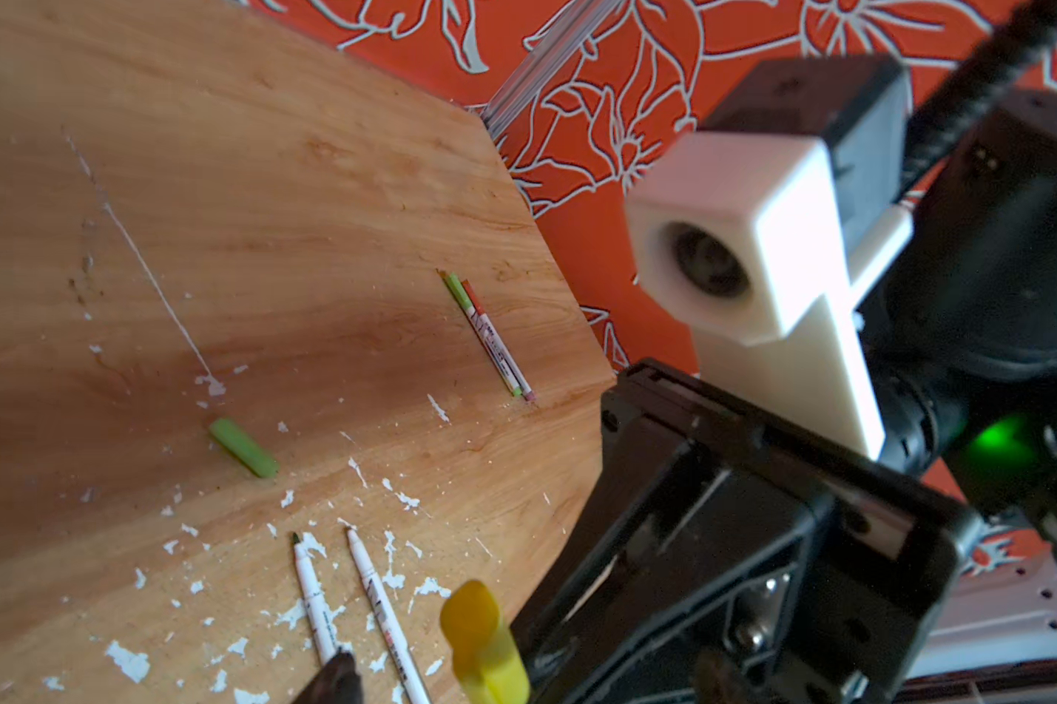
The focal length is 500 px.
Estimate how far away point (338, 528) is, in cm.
32.0
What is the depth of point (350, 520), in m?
0.33
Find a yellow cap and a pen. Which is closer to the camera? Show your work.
Yellow cap: pixel (488, 666), depth ≈ 9.7 cm
Pen: pixel (385, 614), depth ≈ 30.9 cm
Depths: 9.7 < 30.9
Closer to the camera: yellow cap
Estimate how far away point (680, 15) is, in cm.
69.6
